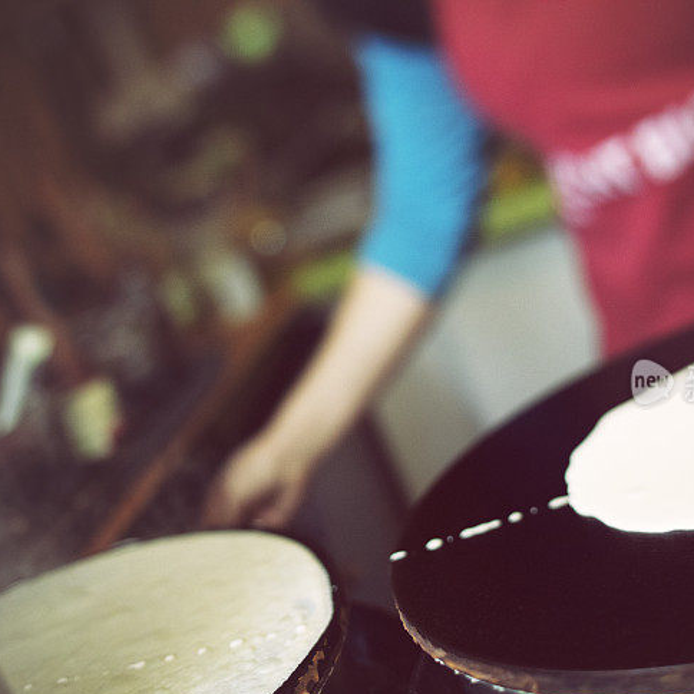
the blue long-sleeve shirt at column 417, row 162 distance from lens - 1.4 m
